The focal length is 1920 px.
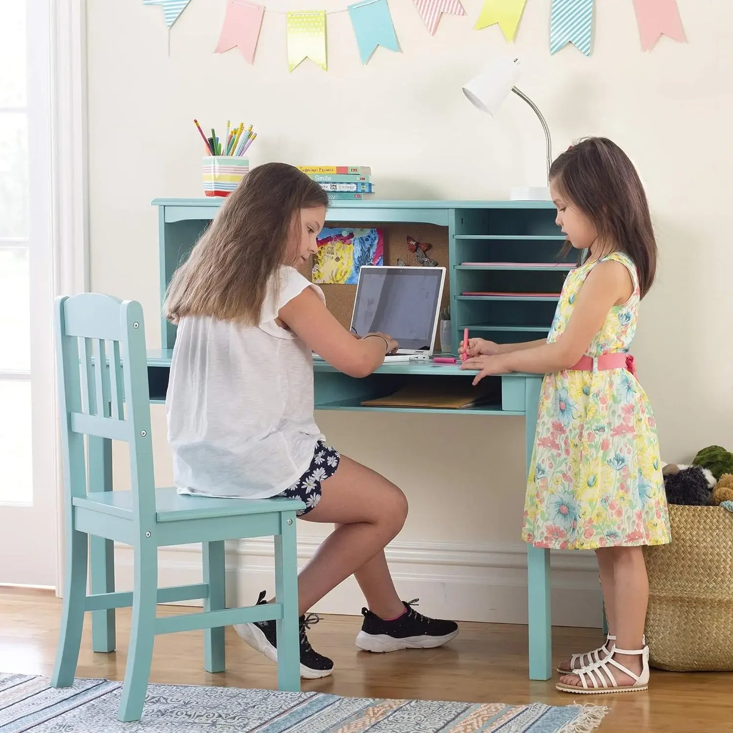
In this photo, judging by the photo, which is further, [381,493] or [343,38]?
[343,38]

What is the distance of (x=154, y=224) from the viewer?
531cm

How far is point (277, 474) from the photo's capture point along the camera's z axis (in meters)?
3.75

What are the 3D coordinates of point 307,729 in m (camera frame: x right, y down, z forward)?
(-0.11, 0.66, 3.49)

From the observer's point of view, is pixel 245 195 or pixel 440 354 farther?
pixel 440 354

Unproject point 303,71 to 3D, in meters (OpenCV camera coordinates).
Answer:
(-0.17, -0.78, 5.06)

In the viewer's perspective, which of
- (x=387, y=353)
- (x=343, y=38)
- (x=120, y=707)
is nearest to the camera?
(x=120, y=707)

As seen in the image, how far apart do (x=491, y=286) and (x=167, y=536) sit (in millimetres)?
1639

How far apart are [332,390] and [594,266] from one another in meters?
0.75

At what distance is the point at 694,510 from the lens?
4.06 meters

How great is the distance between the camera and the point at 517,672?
416 centimetres

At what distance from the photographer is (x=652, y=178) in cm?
465

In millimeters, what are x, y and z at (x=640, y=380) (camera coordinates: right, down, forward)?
(678, 34, 4749)

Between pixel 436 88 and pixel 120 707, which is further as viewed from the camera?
pixel 436 88

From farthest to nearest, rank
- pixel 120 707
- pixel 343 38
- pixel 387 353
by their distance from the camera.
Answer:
1. pixel 343 38
2. pixel 387 353
3. pixel 120 707

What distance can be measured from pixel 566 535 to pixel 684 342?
95 centimetres

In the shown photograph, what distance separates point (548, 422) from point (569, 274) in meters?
0.34

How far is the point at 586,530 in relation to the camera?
3822mm

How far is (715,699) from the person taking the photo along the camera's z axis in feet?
12.5

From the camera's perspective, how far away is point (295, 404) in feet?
12.7

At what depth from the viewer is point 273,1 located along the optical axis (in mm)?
5082

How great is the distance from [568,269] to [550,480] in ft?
2.26

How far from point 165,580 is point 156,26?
5.03ft
